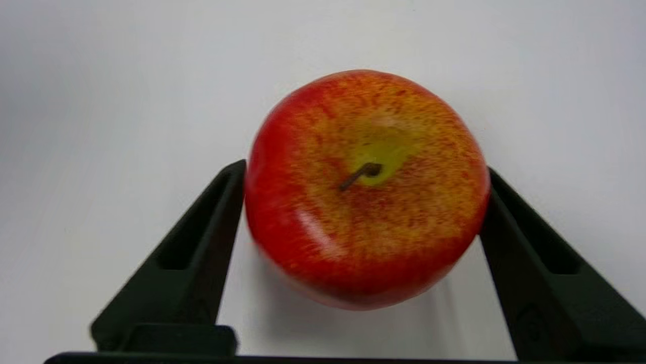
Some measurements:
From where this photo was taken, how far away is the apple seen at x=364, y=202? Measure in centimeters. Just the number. 8.8
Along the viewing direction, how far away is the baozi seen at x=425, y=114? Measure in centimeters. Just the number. No baozi visible.
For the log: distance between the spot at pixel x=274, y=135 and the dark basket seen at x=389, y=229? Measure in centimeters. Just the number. Not in the image.
